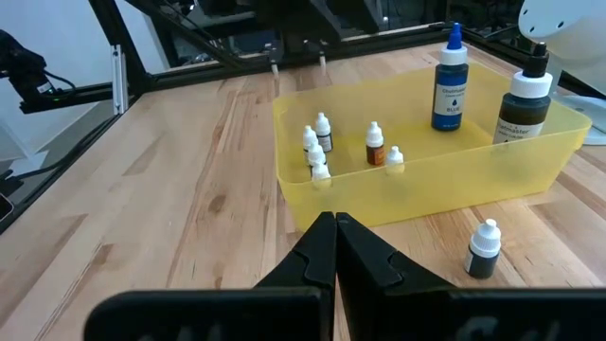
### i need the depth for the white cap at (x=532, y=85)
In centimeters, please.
Approximately 24.4 cm.

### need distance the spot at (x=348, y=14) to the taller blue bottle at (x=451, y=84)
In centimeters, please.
Roughly 16.1 cm in a straight line.

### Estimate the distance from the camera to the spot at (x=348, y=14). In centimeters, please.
The camera is 25.9 cm from the spot at (x=348, y=14).

